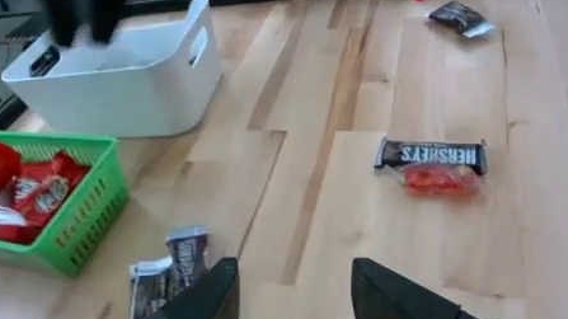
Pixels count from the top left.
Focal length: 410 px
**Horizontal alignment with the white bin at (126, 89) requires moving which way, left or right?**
left

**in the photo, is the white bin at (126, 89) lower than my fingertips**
no

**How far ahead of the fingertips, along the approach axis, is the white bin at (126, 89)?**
about 11.1 in

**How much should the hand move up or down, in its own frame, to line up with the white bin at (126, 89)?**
1.0 in up

